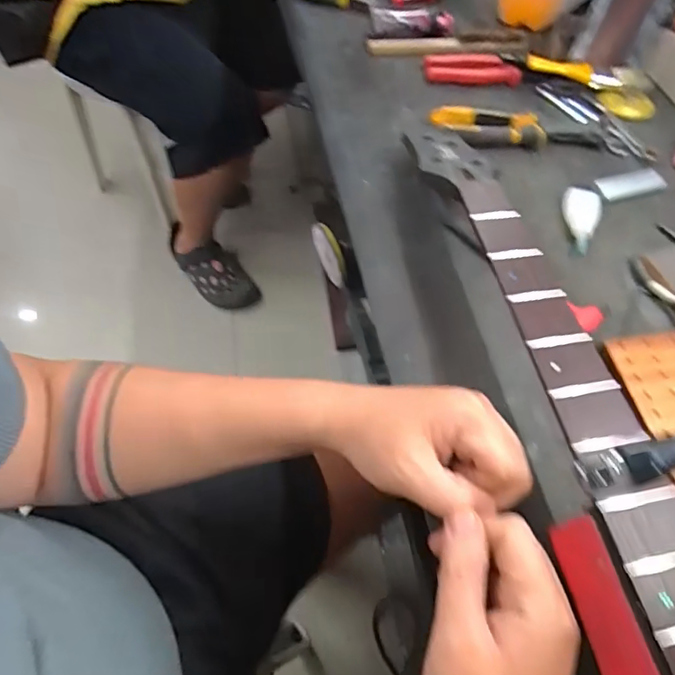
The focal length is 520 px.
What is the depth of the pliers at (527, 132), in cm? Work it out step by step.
Edges: (430, 123), (637, 142)
Real size parallel to the image plane ≈ 24.6 cm
Size in the image = √((637 - 430)² + (142 - 123)²) = 208 px
Depth = focal length · real size / size in the image = 520 · 24.6 / 208 = 61.5 cm
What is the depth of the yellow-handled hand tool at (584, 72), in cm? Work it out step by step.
Edges: (524, 65), (644, 87)
Real size parallel to the image plane ≈ 16.5 cm
Size in the image = √((644 - 524)² + (87 - 65)²) = 122 px
Depth = focal length · real size / size in the image = 520 · 16.5 / 122 = 70.3 cm
